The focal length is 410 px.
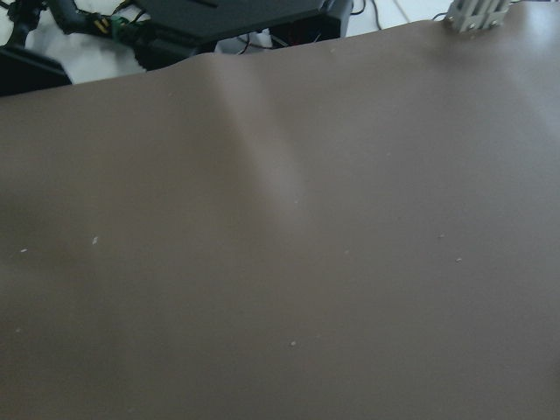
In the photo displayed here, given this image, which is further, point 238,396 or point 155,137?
point 155,137

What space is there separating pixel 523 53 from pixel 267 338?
463 millimetres

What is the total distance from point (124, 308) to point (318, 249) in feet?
0.58

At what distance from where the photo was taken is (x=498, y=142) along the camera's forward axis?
0.44m

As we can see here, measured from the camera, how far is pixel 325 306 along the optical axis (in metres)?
0.35

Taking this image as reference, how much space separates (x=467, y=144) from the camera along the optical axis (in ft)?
1.43

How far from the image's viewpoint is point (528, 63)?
49.4cm

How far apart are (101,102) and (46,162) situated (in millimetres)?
87

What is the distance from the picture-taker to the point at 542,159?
429 mm

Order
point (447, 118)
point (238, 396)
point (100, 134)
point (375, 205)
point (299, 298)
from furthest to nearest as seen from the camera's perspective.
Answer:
point (447, 118), point (100, 134), point (375, 205), point (299, 298), point (238, 396)

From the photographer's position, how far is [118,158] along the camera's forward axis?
41.0 cm

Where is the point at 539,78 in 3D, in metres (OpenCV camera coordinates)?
(0.309, -0.160, 0.484)

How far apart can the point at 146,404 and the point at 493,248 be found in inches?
13.00

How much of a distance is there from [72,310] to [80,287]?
2.0 cm

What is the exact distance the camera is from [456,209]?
15.67 inches

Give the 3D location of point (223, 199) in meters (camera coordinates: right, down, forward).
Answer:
(-0.055, -0.013, 0.394)

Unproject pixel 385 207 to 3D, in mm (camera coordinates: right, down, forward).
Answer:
(102, -4, 396)

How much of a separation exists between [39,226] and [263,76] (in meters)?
0.28

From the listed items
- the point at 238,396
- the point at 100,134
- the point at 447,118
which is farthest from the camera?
the point at 447,118

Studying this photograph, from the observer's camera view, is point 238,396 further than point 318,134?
No

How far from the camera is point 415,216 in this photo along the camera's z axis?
1.289 ft

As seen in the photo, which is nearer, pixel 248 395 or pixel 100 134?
pixel 248 395

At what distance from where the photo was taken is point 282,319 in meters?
0.34
